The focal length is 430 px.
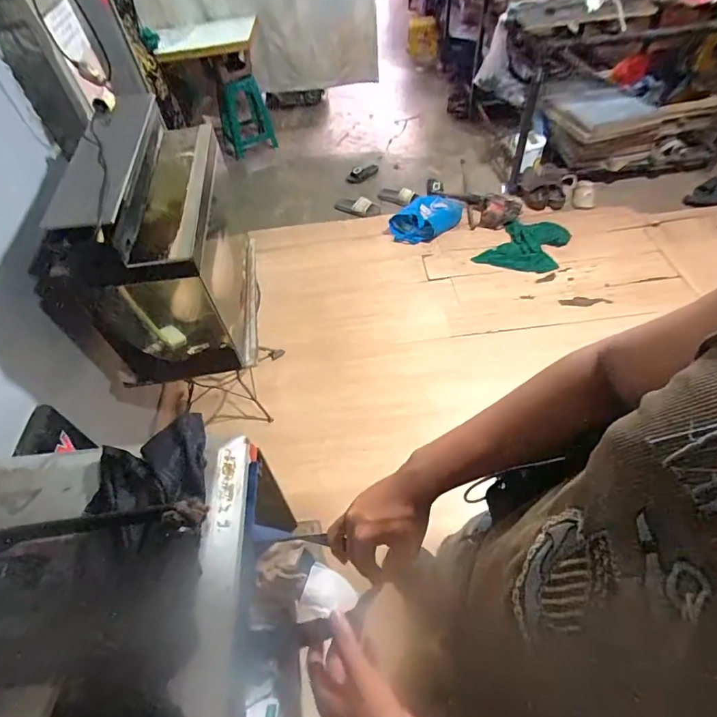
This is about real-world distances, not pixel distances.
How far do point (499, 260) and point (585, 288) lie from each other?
0.46 meters

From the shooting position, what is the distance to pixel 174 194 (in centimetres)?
143.5

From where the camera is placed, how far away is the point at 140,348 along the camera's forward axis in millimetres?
1178

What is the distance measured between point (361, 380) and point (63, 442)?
3.907 ft

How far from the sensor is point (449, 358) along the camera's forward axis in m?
2.01

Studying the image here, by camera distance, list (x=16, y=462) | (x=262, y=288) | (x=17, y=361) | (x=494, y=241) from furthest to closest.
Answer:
(x=494, y=241)
(x=262, y=288)
(x=17, y=361)
(x=16, y=462)

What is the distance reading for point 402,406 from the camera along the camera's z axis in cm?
189.1

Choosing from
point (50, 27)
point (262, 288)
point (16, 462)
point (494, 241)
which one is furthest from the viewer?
point (494, 241)

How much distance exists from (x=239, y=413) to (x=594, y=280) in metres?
1.89

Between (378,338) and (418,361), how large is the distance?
231 millimetres

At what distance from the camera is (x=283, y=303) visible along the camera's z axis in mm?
2087

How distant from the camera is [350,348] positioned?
2.12 meters

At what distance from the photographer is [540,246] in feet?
7.83

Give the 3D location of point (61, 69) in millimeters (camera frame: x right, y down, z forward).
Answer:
(-848, -825, 1263)

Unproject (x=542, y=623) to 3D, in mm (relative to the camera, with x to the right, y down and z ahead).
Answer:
(120, 173, 278)

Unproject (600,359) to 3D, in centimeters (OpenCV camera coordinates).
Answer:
(23.8, 0.1, 43.0)

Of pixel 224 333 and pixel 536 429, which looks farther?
pixel 224 333

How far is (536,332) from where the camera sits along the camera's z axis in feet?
6.73

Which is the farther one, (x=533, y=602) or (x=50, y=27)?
(x=50, y=27)

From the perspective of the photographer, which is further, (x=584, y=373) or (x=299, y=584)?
(x=299, y=584)

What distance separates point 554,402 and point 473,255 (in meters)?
2.11

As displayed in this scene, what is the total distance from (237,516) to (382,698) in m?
0.24

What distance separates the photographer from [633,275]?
90.74 inches
